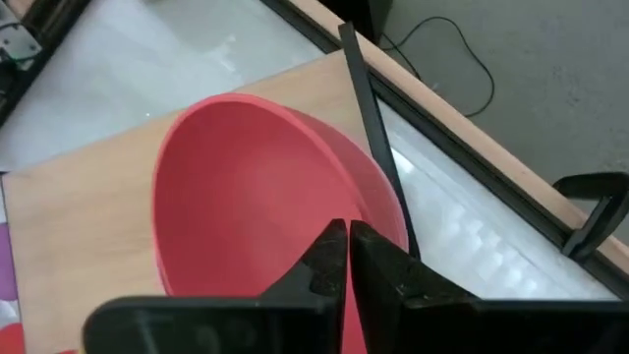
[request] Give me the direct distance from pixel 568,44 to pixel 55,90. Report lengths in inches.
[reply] 54.2 inches
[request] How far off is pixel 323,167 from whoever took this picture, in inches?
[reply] 6.3 inches
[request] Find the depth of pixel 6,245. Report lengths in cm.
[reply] 35.3 centimetres
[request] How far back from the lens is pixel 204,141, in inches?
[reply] 6.4 inches
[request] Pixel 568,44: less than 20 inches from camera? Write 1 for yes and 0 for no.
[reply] 0
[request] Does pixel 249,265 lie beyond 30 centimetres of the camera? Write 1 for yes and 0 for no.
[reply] 0
